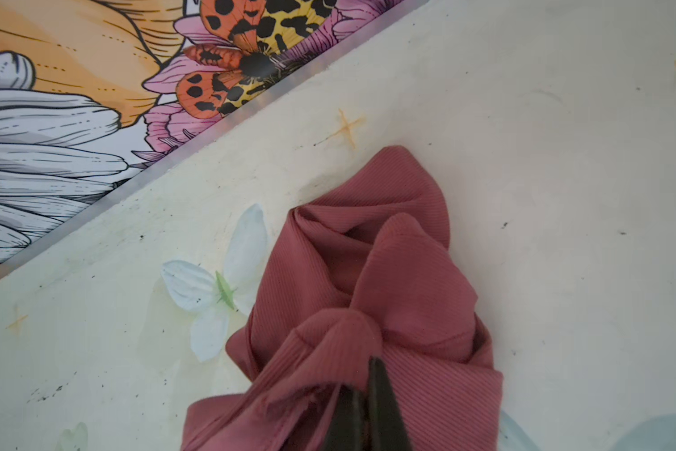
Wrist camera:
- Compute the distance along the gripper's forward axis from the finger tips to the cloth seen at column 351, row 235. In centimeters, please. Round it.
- 9 centimeters
